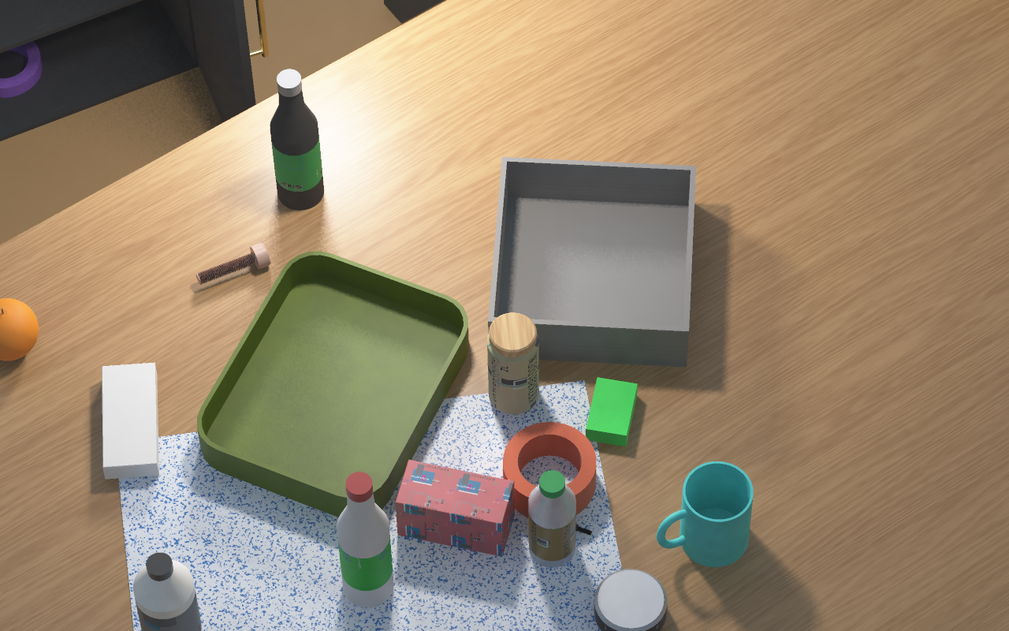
Quick one: depth of the bin at x=597, y=258?
4.08 metres
Quick one: depth of point x=466, y=296?
4.05 metres
Quick one: depth of the box at x=455, y=508?
3.79 metres
Quick one: depth of the bottle at x=295, y=146?
4.02 metres
